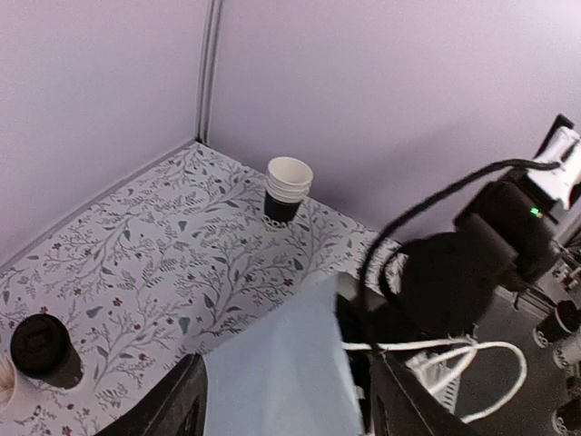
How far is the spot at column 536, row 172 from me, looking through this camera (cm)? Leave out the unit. 22.0
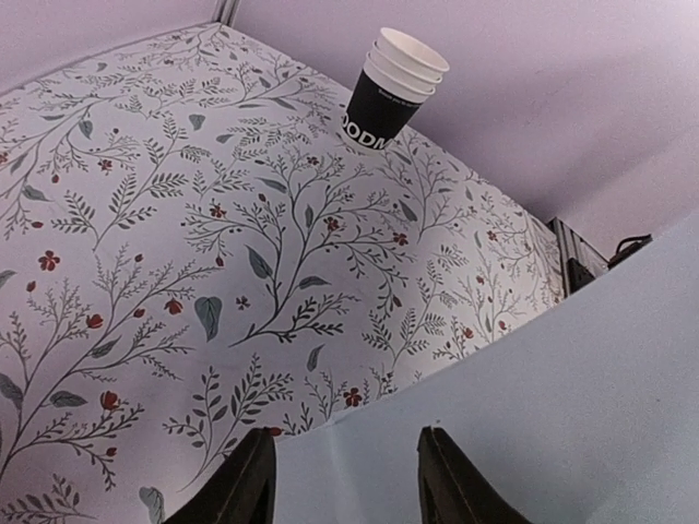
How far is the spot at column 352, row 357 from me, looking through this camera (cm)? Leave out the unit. 26.7
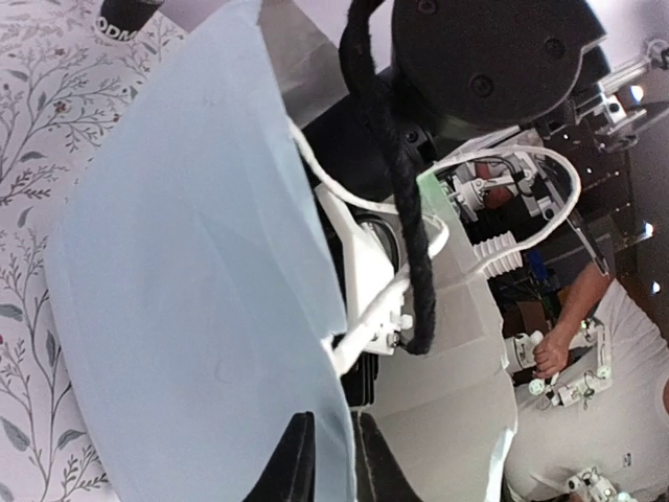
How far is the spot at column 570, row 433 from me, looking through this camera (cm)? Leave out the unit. 65.5
